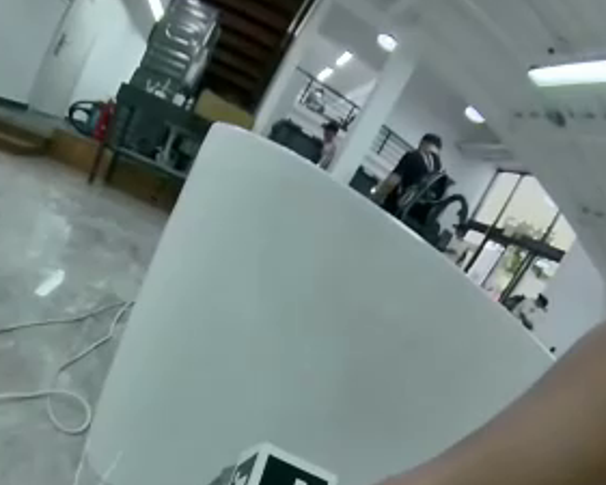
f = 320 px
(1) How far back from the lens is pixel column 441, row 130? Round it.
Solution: That's 711 centimeters.
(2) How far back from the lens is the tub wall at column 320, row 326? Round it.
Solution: That's 38 centimeters.
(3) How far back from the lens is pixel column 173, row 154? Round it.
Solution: That's 298 centimeters.
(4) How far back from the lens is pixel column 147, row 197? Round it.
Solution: That's 295 centimeters.
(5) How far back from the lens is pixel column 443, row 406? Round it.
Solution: That's 46 centimeters.
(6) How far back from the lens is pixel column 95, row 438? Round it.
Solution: That's 39 centimeters.
